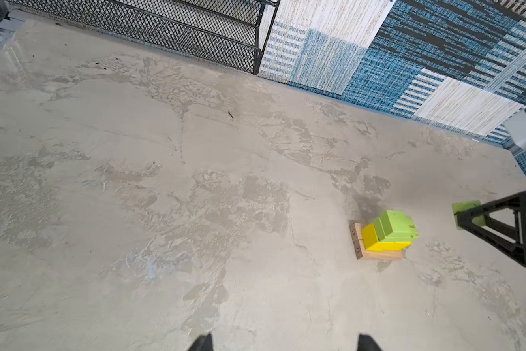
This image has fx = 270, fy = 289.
After a 100mm push forward along its pointing axis, is the end effector still shy of the green block @ (480, 221)? Yes.
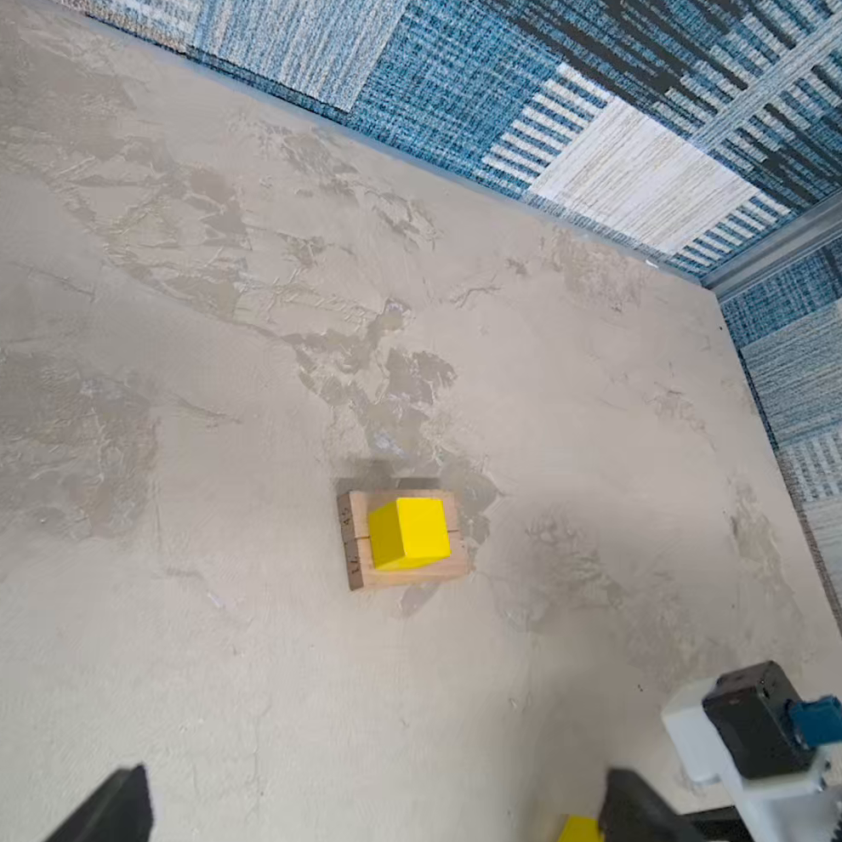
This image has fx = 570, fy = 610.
After a 100mm push forward along its pointing axis, is the end effector still shy of the yellow cube @ (406, 526)? Yes.
